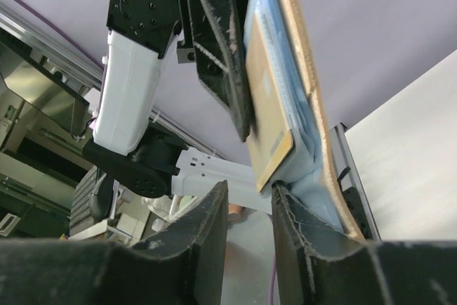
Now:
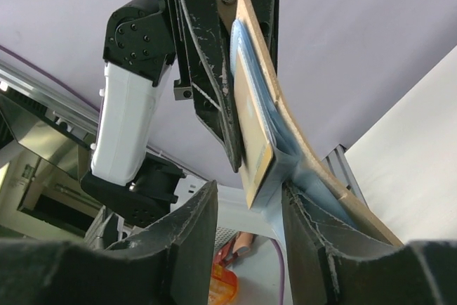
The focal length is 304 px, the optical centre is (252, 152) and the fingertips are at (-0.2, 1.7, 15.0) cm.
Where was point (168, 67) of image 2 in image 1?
[174, 37]
